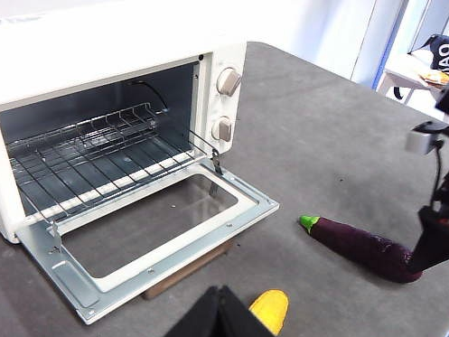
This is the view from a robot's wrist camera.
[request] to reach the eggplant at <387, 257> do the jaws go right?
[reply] yes
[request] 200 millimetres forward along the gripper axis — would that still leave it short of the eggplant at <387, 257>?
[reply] yes
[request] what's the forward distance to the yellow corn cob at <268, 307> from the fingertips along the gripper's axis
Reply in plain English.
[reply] The yellow corn cob at <268, 307> lies ahead of the gripper tips, along the gripper axis, by 26.7 centimetres.
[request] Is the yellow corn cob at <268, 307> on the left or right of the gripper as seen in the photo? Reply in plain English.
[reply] Compared with the jaws, the yellow corn cob at <268, 307> is off to the right.
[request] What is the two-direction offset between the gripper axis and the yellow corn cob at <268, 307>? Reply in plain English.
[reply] The alignment correction needed for the yellow corn cob at <268, 307> in the gripper's frame is 5.2 centimetres right and 17.0 centimetres down.
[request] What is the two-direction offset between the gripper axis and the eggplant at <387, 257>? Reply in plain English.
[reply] To center the eggplant at <387, 257> on the tool axis, the gripper moves 21.0 centimetres right and 15.7 centimetres down.
